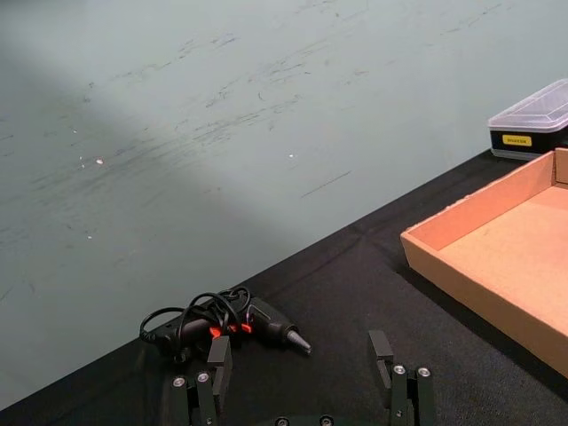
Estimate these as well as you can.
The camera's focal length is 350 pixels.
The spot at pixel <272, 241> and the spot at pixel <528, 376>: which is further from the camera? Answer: The spot at pixel <272, 241>
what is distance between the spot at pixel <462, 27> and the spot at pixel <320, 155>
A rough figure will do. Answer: 41 centimeters
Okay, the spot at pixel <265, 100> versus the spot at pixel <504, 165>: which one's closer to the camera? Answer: The spot at pixel <504, 165>
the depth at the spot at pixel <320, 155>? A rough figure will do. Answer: 72 centimeters
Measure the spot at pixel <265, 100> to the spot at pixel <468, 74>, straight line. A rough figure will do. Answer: 46 centimeters
